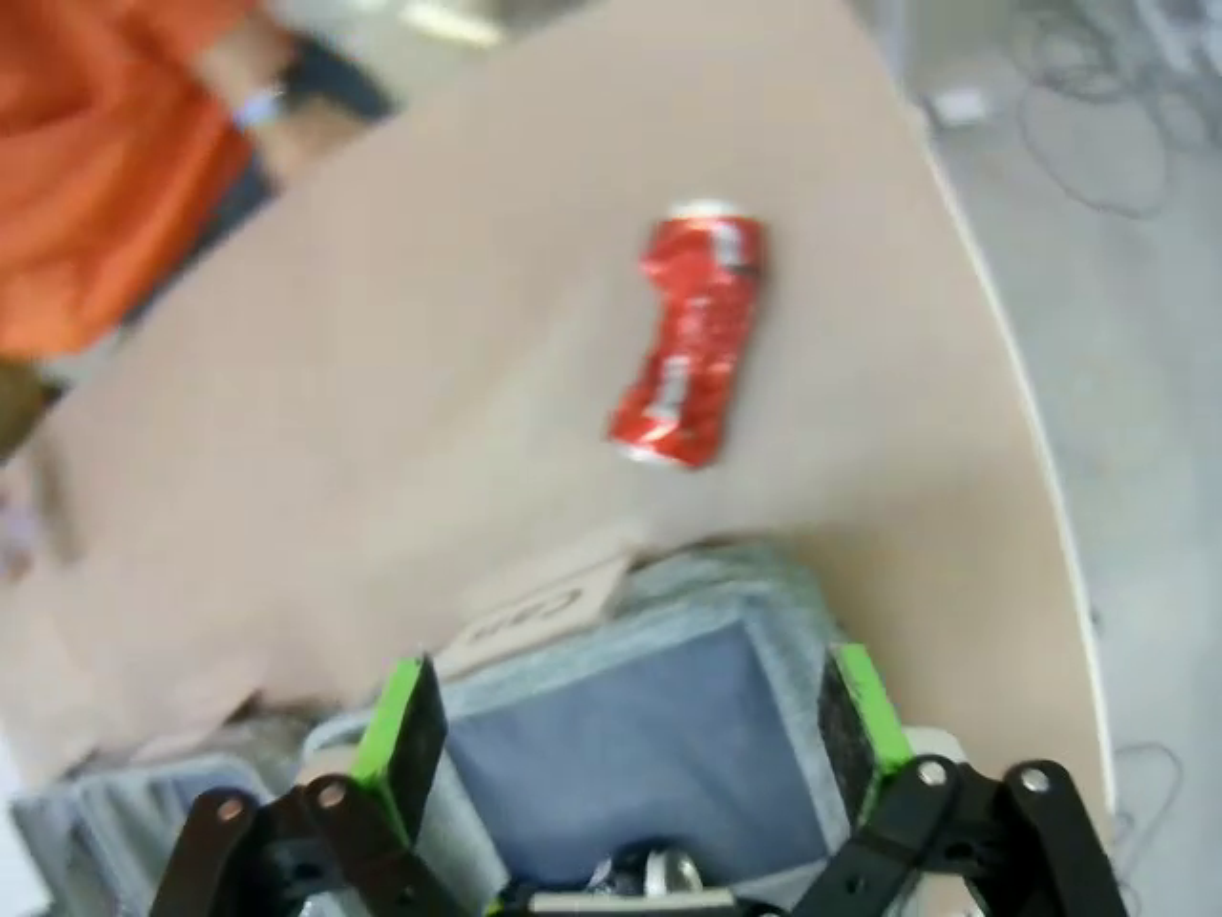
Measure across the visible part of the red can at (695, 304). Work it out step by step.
True span ≈ 12.5 cm
Edge pixels: (664, 463), (716, 204)
Apparent span = √((716 − 664)² + (463 − 204)²) = 264 px
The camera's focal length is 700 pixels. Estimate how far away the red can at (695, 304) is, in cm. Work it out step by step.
Depth = focal length × true span / apparent span = 700 × 12.5 / 264 = 33.1 cm
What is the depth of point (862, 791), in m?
0.111
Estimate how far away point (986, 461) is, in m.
0.314
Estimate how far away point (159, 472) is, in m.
0.503
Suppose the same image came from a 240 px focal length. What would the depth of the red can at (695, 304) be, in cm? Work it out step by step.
Depth = focal length × true span / apparent span = 240 × 12.5 / 264 = 11.4 cm
